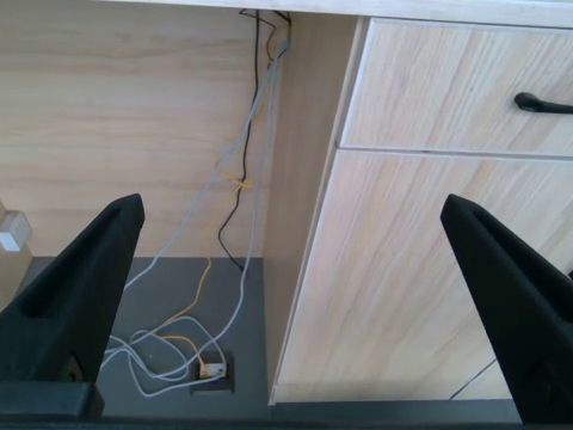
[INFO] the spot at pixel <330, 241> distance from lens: 53cm
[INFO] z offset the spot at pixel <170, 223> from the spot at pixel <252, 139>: 20cm
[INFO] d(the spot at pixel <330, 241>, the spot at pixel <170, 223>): 76cm
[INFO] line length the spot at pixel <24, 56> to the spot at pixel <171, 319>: 73cm
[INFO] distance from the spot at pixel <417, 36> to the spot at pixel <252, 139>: 66cm
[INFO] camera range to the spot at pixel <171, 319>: 113cm
